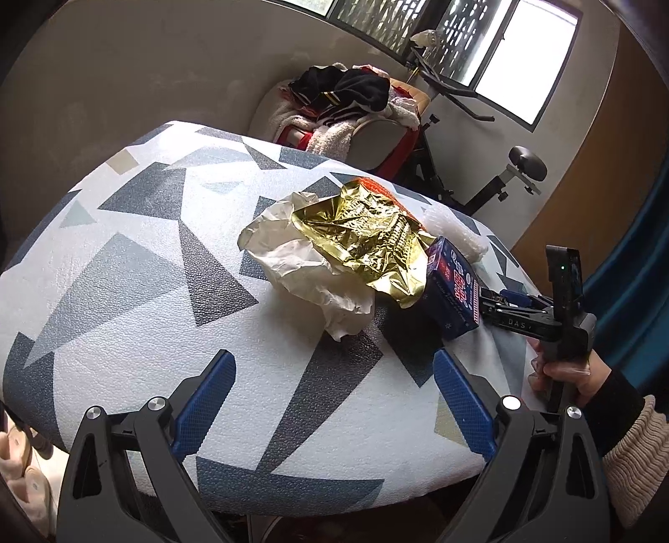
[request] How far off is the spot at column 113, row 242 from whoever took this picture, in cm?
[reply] 17.5 cm
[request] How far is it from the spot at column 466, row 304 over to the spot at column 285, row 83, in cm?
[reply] 114.3 cm
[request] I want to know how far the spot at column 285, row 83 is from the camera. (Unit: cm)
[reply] 88.0 cm
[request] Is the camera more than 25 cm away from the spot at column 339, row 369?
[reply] no
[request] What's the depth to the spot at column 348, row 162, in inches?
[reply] 33.9 in
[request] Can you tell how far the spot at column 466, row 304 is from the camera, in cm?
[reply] 23.3 cm
